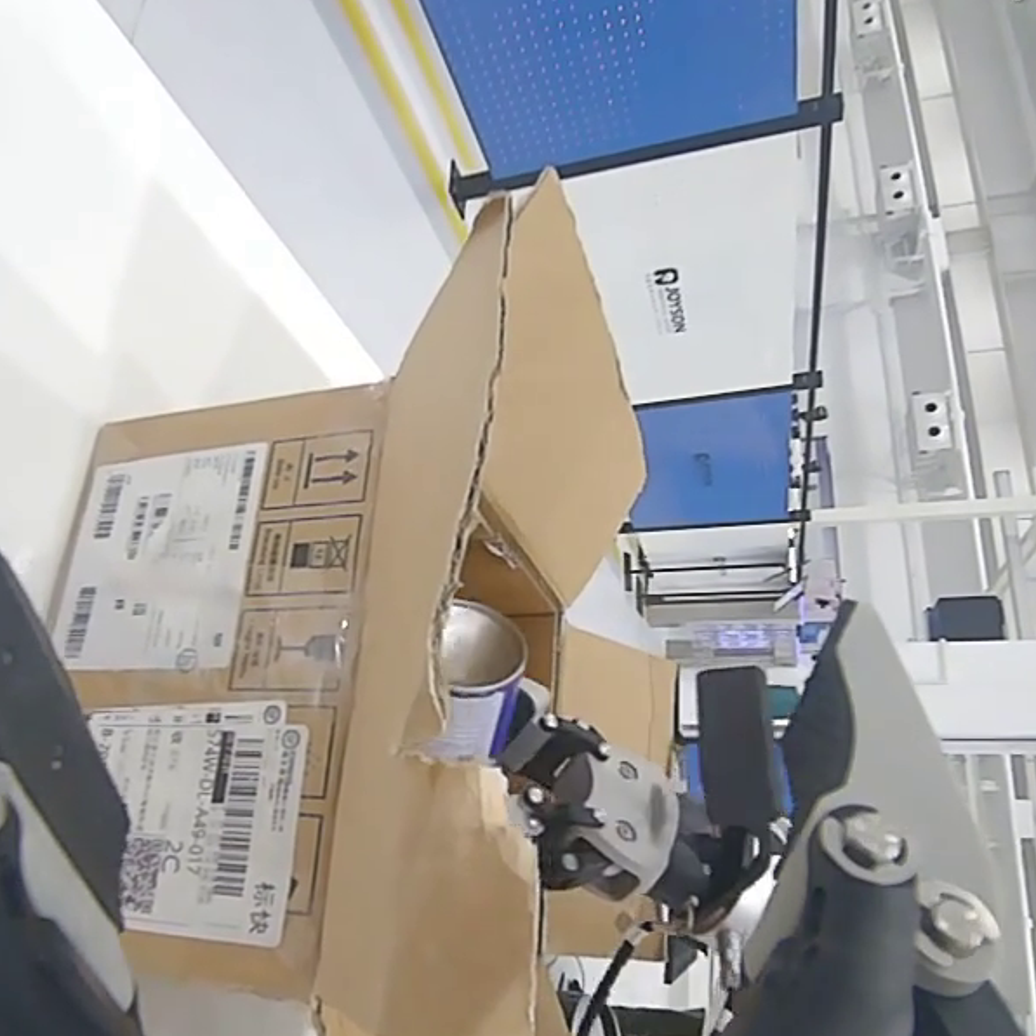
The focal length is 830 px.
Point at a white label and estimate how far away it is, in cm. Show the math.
Pixel: (207, 781)
Endpoints: (196, 706), (209, 938)
Size in the image = √((209 − 196)² + (938 − 706)²) = 232 px
True size ≈ 8.4 cm
Distance from the camera = focal length × true size / size in the image = 830 × 8.4 / 232 = 30.1 cm
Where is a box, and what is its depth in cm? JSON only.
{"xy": [284, 557], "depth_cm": 32.6}
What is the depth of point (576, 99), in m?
2.347
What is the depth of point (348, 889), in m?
0.247
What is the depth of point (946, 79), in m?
7.619
